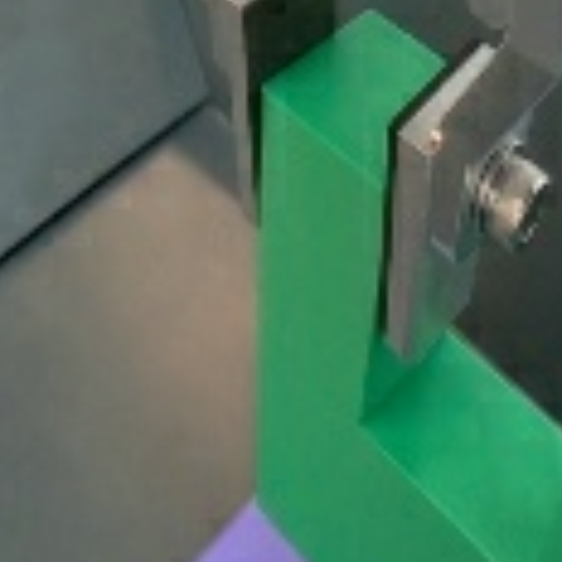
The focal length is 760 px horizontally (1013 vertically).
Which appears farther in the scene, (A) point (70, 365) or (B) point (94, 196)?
(B) point (94, 196)

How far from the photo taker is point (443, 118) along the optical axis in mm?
110

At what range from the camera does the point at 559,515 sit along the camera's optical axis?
122 millimetres

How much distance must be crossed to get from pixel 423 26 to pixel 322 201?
0.313 metres

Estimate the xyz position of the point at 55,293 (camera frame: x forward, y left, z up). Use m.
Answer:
(0.475, 0.139, -0.007)

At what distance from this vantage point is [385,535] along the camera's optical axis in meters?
0.162

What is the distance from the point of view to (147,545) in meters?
0.385

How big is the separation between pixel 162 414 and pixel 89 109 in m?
0.181

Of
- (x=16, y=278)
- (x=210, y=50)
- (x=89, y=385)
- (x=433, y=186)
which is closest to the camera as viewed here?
(x=433, y=186)

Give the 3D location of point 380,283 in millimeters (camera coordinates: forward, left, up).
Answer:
(133, -18, -1)

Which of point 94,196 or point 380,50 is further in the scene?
point 94,196

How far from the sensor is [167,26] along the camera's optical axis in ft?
1.816

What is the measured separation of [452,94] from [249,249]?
0.382 meters

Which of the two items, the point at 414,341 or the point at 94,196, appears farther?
the point at 94,196

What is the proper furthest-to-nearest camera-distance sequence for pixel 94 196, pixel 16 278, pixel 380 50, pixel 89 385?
1. pixel 94 196
2. pixel 16 278
3. pixel 89 385
4. pixel 380 50

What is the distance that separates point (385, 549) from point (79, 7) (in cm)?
43.3

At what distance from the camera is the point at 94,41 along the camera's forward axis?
0.528 metres

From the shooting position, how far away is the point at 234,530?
32.8 cm

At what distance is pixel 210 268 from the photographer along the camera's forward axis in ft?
1.584

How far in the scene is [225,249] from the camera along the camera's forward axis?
49.1 cm

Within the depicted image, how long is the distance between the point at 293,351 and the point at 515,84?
0.067 meters

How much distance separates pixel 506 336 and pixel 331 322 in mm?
327

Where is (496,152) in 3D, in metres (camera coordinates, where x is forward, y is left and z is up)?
(0.111, -0.031, 0.014)
